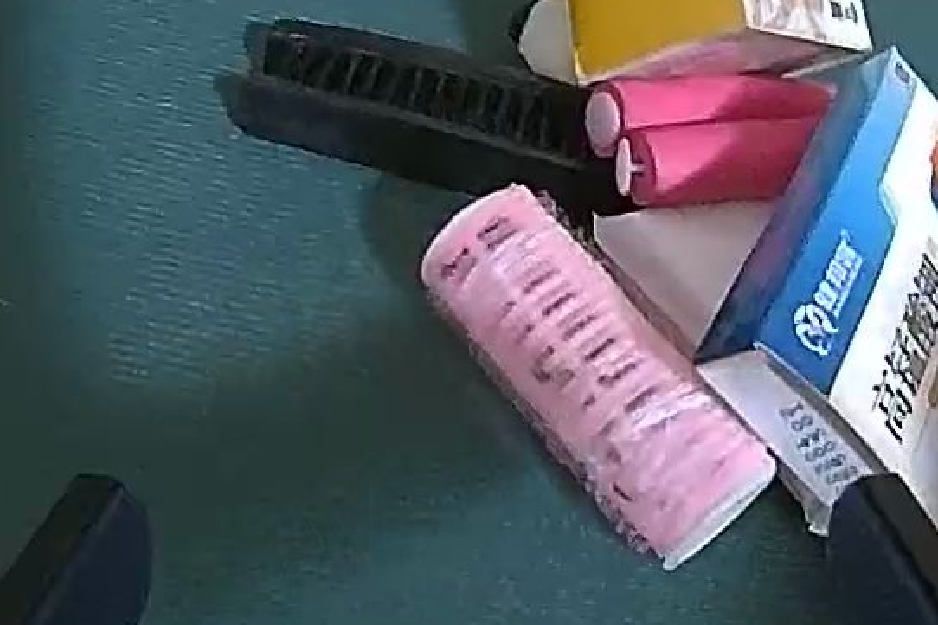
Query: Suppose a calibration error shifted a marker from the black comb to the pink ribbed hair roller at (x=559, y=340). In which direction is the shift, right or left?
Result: right
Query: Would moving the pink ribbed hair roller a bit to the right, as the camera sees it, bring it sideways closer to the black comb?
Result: no
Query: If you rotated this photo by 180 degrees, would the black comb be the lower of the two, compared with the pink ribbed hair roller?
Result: yes
